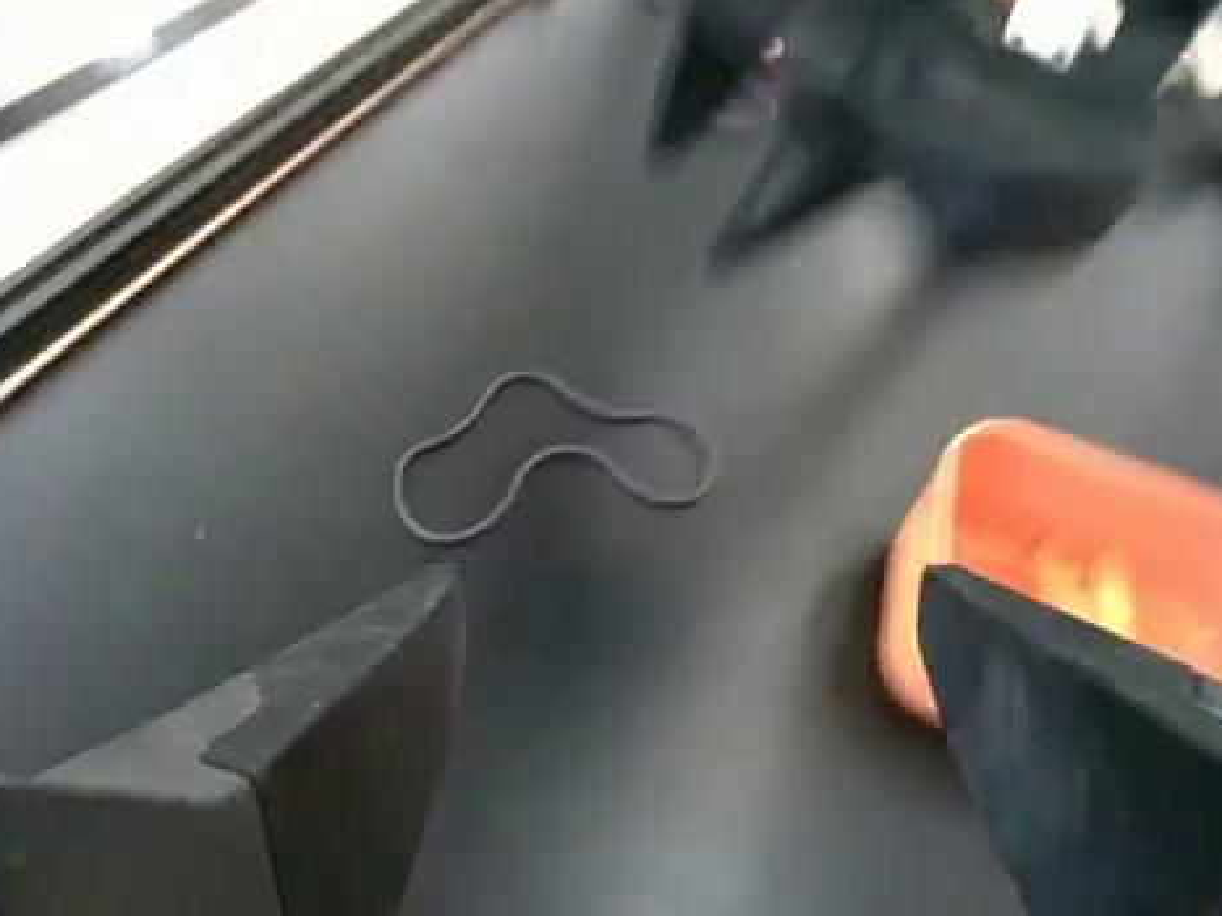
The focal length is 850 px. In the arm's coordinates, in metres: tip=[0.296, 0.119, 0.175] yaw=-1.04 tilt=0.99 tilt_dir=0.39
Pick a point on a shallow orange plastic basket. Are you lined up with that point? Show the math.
Shallow orange plastic basket: at (1079, 524)
Where the gripper would land if it went straight down: (534, 858)
Error right in the image ≈ 0.202 m
Error up in the image ≈ 0.121 m
Image right, in the arm's axes = (cos(yaw), sin(yaw)) = (cos(-1.04), sin(-1.04)) = (0.506, -0.862)
Image up, in the arm's axes = (-sin(yaw), cos(yaw)) = (0.862, 0.506)
Move = error right · image right + error up · image up = 0.202 · (0.506, -0.862) + 0.121 · (0.862, 0.506) = (0.207, -0.113) m
Goal = tip + move = (0.296, 0.119) + (0.207, -0.113) = (0.503, 0.006) m
Distance to move = √(0.207² + (-0.113)²) = 0.236 m
Lined up (within 0.02 m)? 0.236 ≥ 0.02, so no
